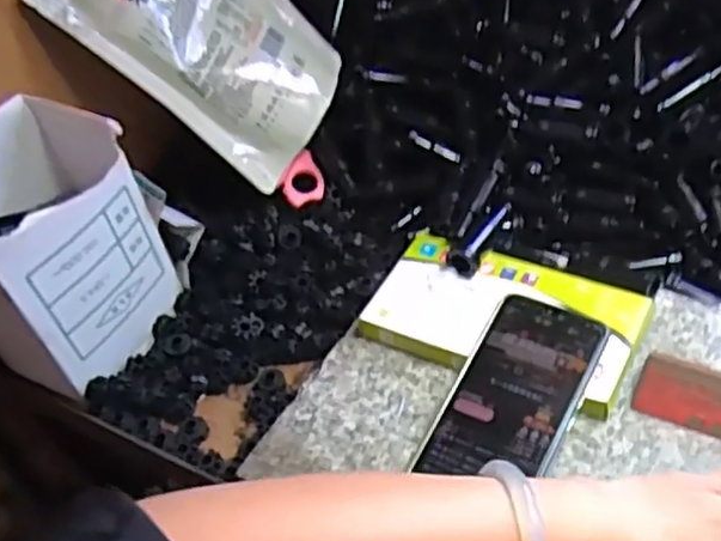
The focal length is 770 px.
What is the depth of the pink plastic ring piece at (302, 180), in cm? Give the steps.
Edge pixels: (299, 154), (321, 200)
Physical size ~ 4.0 cm
Size in pixels = sqrt((321 - 299)**2 + (200 - 154)**2) = 51 px
Depth = focal length * physical size / size in pixels = 770 * 4.0 / 51 = 60.4 cm
